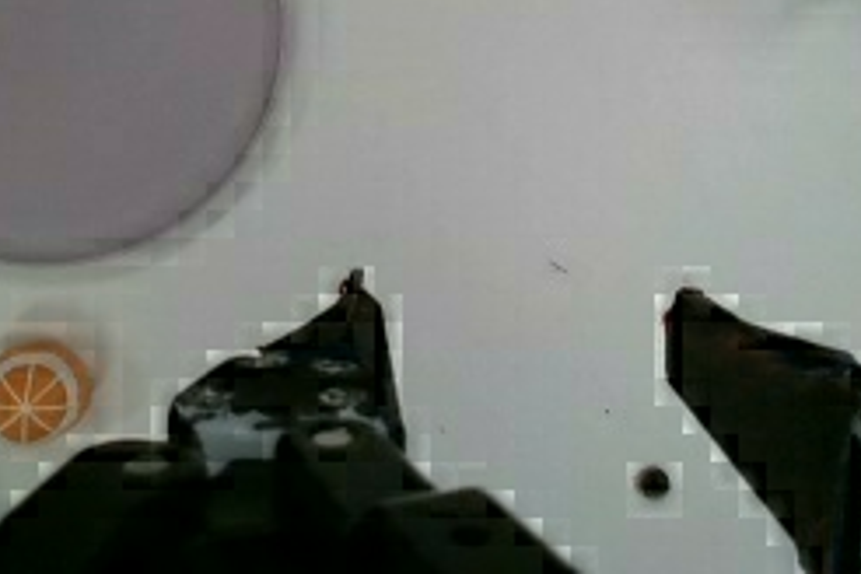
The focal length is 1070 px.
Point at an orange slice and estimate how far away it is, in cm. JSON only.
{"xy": [19, 411], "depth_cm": 51.4}
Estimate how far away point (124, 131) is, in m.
0.515
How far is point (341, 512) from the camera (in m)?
0.093
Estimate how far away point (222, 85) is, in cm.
51.5
